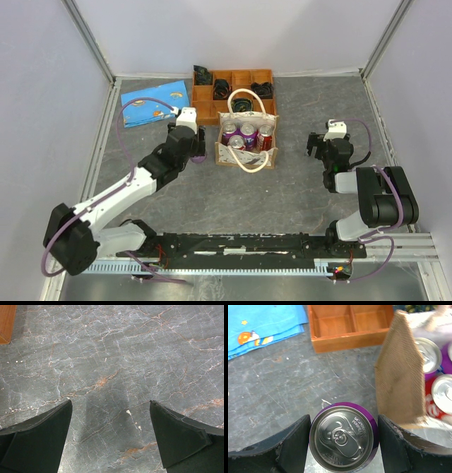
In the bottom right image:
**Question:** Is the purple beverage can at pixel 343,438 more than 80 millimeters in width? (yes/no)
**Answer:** No.

